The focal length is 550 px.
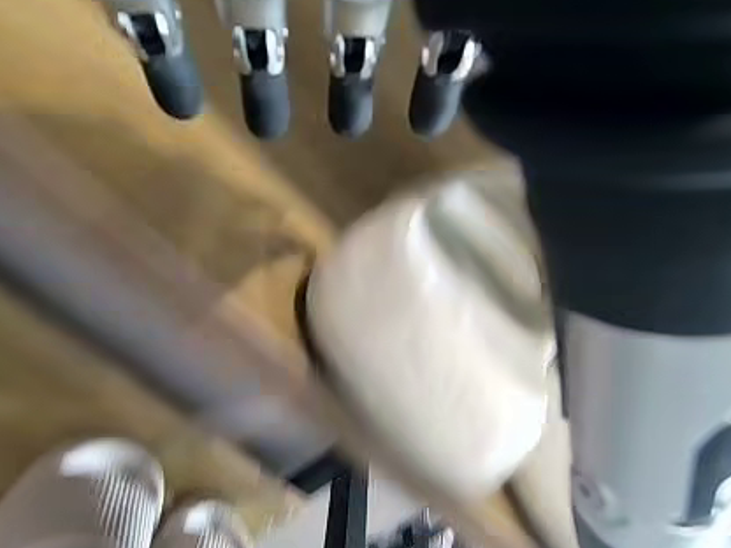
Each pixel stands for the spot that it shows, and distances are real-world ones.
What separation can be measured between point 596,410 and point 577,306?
0.025 metres

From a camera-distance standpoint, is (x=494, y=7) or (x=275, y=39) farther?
(x=275, y=39)

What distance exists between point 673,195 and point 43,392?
17.05 inches

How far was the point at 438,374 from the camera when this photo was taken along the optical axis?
18.9cm

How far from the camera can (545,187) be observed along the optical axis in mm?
75

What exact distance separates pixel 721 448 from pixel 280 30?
0.136 meters

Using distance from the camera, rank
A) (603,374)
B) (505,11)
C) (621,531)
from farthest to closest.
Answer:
(621,531), (603,374), (505,11)

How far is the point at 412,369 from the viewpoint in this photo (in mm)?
188

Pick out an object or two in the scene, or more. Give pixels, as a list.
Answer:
- cream slipper (431, 329)

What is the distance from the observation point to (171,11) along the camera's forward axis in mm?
124

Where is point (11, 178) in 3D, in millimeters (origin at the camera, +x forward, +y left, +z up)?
(169, 110, 30)

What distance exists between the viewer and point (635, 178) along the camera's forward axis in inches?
2.64

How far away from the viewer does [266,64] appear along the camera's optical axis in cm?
15.2

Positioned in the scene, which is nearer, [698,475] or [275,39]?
[698,475]

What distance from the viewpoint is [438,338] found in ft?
0.618

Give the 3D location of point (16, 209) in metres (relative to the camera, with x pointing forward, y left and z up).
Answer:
(0.172, 0.111, 0.020)

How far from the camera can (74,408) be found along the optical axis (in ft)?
1.304
